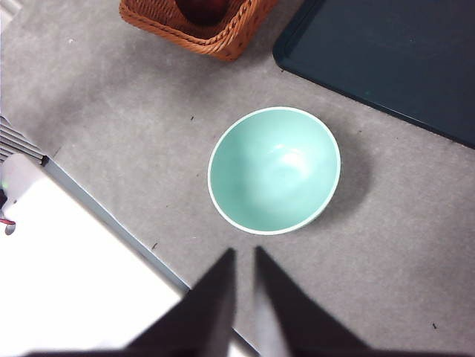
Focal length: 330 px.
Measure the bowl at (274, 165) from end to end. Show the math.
Actual span ≈ 12.0 cm
Opposite edges: (208, 171), (339, 171)
Span in pixels = 339 - 208 = 131 px
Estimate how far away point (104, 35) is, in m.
0.53
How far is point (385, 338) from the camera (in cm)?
27.1
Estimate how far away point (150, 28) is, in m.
0.40
